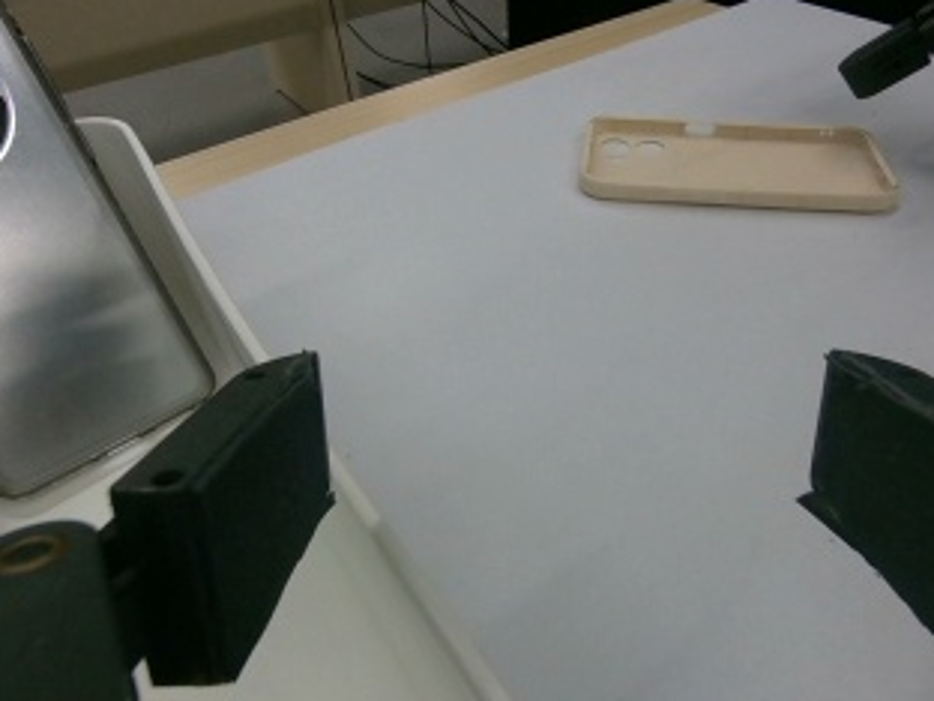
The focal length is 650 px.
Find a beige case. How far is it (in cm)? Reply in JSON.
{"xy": [654, 160], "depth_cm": 38.8}
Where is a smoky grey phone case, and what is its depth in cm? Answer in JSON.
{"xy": [43, 346], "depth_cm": 22.5}
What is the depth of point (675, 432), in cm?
24.6
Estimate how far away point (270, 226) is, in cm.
35.2
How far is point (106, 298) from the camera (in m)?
0.235
